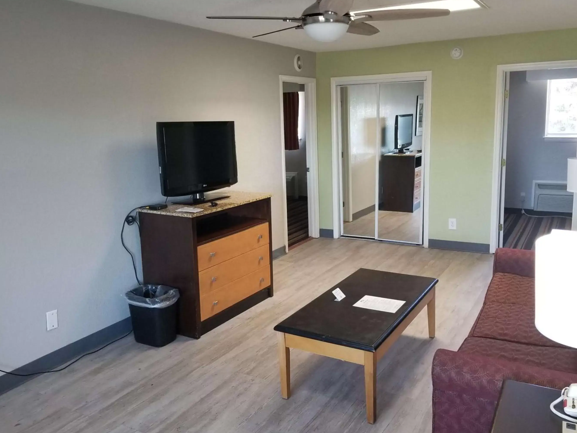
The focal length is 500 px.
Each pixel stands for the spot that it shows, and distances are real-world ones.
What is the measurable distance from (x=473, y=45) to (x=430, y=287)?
3.03 metres

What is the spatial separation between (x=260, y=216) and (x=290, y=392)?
175cm

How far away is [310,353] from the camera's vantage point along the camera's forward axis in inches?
129

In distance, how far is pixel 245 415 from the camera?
2.63 metres

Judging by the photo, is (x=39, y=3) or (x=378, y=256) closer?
(x=39, y=3)

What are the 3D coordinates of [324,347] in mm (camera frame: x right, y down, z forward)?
(187, 669, 2545)

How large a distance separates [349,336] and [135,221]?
1.93 meters

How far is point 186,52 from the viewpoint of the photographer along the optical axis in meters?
4.03

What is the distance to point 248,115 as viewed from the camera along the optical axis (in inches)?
190

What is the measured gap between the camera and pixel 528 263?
3.26m

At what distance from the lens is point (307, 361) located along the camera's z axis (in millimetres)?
3181

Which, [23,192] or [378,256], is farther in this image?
[378,256]

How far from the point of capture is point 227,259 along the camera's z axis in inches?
147

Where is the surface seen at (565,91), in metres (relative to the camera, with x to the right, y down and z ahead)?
(3.79, -1.71, 6.67)

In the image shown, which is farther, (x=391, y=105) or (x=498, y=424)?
(x=391, y=105)

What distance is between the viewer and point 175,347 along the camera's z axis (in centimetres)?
343

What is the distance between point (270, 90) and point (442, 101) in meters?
1.86

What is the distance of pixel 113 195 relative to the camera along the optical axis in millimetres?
3488

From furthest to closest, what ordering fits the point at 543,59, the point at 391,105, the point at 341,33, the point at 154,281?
the point at 391,105 → the point at 543,59 → the point at 154,281 → the point at 341,33

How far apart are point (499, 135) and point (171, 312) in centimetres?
371

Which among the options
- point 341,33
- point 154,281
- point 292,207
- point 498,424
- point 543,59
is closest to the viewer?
point 498,424

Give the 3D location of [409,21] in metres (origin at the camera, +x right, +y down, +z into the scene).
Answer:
(0.99, -1.60, 4.01)

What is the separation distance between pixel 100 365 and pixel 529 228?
17.4ft
